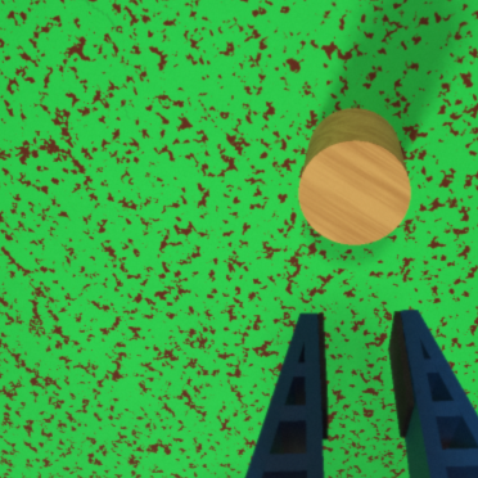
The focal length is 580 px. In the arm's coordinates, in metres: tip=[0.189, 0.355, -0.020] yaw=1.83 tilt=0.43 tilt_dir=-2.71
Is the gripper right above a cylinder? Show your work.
Cylinder: pixel (354, 177)
Spot straight below the gripper: (355, 241)
Offset right in the picture ~ -0.001 m
Offset up in the picture ~ 0.020 m
Picture right, in the arm's axes = (cos(yaw), sin(yaw)) = (cos(1.83), sin(1.83)) = (-0.256, 0.967)
Picture up, in the arm's axes = (-sin(yaw), cos(yaw)) = (-0.967, -0.256)
Move = offset right * picture right + offset up * picture up = -0.001 * (-0.256, 0.967) + 0.020 * (-0.967, -0.256) = (-0.019, -0.006) m
Target = tip + move = (0.189, 0.355) + (-0.019, -0.006) = (0.170, 0.349) m
Length of the move = sqrt((-0.019)**2 + (-0.006)**2) = 0.01992 m
Lined up (within 0.02 m)? 0.01992 < 0.02, so yes
